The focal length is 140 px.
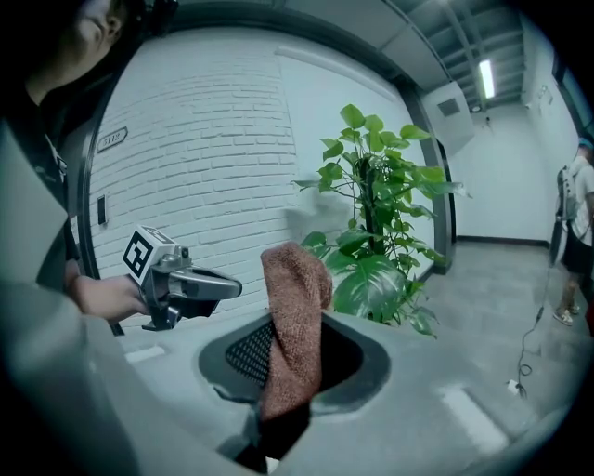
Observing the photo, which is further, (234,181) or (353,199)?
(353,199)

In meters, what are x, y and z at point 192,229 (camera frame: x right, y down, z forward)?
(-0.527, -0.041, 0.599)

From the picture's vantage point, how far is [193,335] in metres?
0.051

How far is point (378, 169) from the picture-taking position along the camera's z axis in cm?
57.1

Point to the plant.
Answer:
[375, 243]

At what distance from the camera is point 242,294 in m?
0.707

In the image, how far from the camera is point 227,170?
650mm

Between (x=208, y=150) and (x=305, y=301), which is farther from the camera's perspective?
(x=208, y=150)

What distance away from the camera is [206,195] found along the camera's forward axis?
61.7 cm

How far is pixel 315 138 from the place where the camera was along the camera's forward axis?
832 millimetres

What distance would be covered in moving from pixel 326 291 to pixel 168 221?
810mm

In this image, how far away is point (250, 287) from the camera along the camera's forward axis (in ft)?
2.373

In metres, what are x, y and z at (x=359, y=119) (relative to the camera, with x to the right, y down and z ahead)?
(0.253, -0.491, 0.455)

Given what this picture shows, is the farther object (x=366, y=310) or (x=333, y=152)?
(x=333, y=152)

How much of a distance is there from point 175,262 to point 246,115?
91.2cm

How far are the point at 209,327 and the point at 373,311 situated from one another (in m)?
0.318

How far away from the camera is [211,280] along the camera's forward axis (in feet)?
0.561

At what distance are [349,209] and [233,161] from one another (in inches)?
31.32
